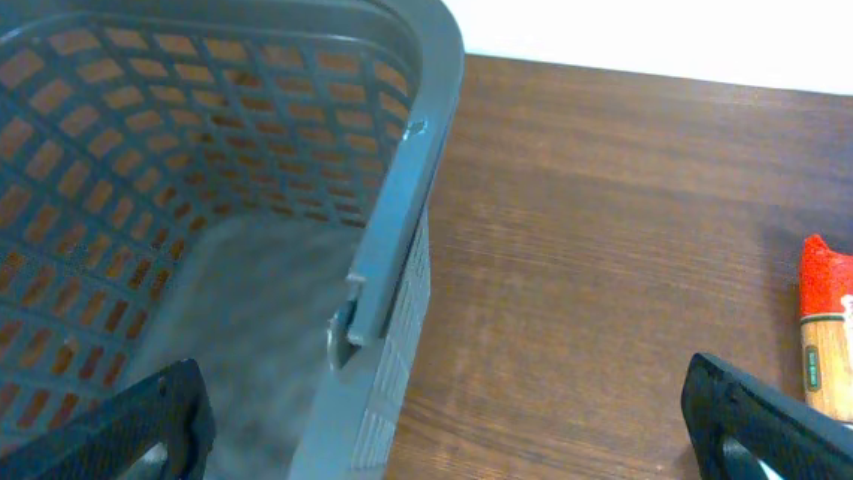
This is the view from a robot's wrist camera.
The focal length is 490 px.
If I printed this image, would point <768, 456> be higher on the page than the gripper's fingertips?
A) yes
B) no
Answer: B)
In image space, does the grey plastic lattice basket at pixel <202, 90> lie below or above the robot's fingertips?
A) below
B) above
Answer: B)
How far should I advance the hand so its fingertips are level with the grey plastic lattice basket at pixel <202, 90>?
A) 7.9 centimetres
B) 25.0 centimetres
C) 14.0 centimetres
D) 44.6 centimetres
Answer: B)
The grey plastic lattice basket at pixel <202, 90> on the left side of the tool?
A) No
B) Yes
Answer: B)
